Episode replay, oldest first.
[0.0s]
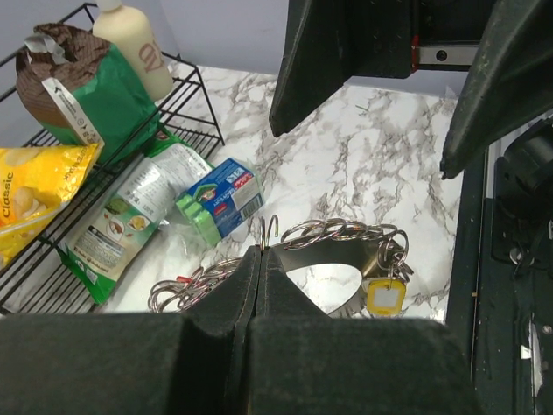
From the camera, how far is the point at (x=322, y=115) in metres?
0.693 metres.
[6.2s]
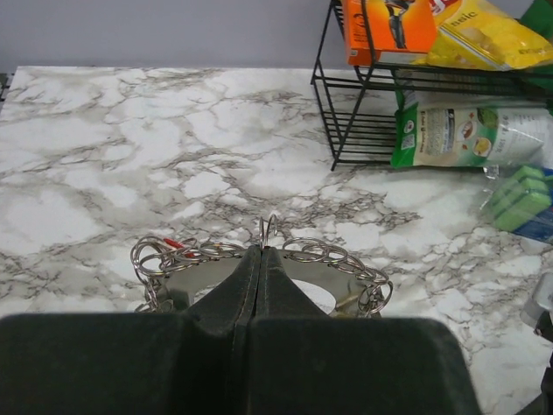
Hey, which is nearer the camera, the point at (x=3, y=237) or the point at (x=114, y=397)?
The point at (x=114, y=397).
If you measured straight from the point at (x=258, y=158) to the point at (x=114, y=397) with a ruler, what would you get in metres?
0.463 metres.
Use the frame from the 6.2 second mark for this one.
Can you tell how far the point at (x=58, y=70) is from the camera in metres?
0.531 metres.
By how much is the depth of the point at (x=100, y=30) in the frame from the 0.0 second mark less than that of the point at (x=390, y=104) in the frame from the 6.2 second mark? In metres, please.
0.136 metres.
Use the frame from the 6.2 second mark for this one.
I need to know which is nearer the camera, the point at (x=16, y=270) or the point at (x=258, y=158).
The point at (x=16, y=270).
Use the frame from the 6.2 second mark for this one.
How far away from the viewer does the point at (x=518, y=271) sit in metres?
0.434 metres.
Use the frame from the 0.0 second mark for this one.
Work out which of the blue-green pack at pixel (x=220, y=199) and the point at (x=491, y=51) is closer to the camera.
The point at (x=491, y=51).
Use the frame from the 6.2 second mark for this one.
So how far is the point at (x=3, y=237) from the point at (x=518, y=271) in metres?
0.613 metres.
